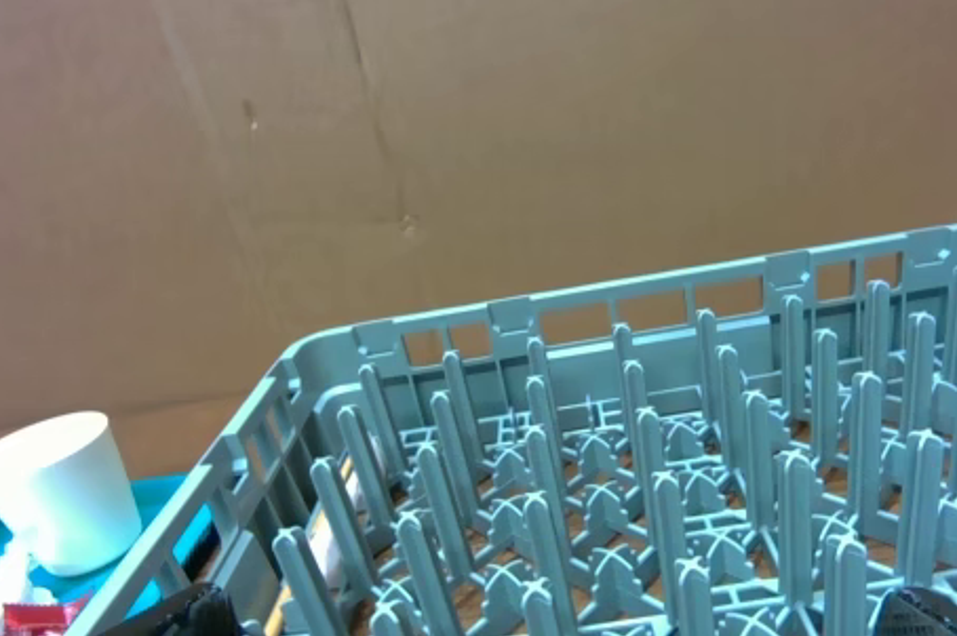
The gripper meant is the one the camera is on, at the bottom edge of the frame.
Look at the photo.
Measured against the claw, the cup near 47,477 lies left.
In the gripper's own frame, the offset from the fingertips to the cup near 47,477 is 29.0 cm left, 14.3 cm down and 25.1 cm forward.
